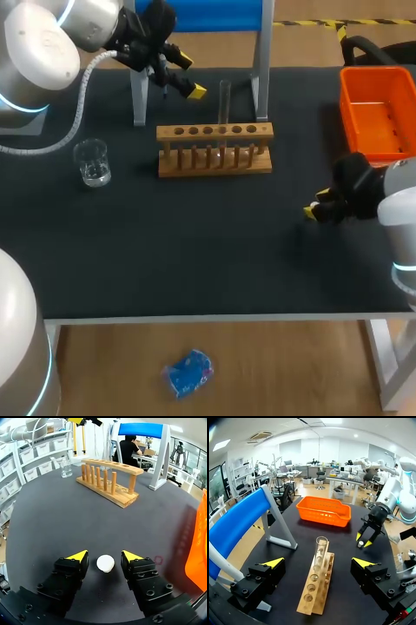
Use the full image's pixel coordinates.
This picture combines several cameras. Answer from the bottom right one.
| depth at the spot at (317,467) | 133.7 in |
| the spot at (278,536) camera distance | 17.2 in |
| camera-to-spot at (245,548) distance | 48.3 in |
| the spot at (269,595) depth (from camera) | 8.5 in |
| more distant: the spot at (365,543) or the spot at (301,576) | the spot at (365,543) |
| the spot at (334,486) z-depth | 109.5 in |
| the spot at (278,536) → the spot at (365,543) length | 17.2 in |
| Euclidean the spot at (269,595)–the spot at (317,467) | 161.2 in |
